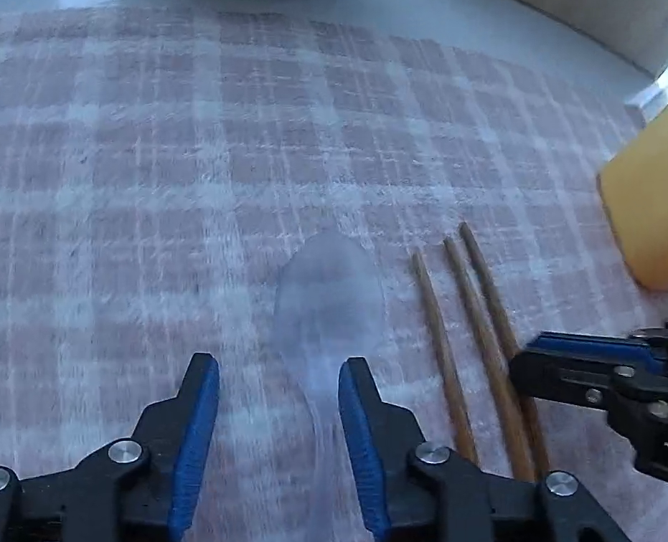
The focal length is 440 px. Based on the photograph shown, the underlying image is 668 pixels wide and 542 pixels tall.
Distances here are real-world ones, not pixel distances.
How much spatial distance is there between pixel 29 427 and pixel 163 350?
0.047 m

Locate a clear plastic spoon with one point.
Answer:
[328, 307]

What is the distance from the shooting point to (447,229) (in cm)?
18.1

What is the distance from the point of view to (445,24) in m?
0.265

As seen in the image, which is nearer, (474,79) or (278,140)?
(278,140)

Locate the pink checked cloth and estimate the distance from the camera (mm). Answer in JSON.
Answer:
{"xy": [24, 235], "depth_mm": 114}

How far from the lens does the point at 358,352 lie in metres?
0.145

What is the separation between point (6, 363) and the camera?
0.099m

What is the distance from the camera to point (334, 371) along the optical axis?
13.9 centimetres

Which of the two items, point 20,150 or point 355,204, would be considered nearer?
point 20,150

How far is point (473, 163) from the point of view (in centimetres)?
20.5

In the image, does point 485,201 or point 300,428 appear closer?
point 300,428

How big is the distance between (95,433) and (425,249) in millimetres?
134

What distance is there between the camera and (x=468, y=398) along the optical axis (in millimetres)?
155

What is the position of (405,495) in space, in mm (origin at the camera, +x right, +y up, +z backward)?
(13, -39, -69)

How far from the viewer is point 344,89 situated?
191 millimetres

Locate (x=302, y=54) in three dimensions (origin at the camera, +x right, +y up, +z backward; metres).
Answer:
(-0.013, 0.102, -0.191)

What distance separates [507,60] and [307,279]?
9.59 inches

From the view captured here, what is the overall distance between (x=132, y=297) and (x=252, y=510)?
0.073m
